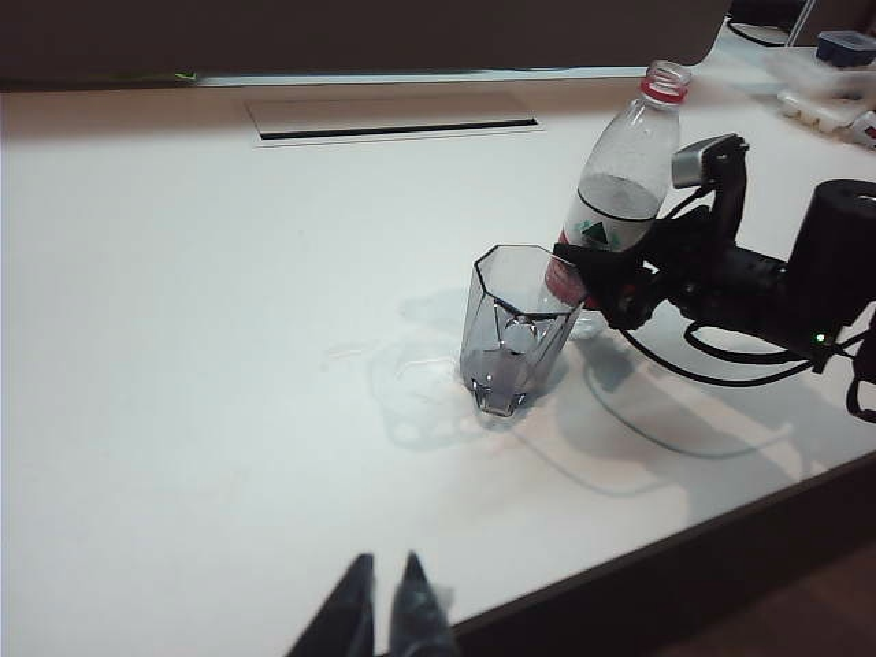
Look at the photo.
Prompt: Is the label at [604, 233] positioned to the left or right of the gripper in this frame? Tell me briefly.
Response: Right for the label at [604, 233].

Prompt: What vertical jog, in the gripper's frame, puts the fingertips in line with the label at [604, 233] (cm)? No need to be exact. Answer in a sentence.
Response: Move the gripper 8 centimeters down.

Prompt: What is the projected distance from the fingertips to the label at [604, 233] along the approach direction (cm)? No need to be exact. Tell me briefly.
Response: About 38 centimeters, forward only.

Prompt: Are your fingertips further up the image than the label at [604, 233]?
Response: No.

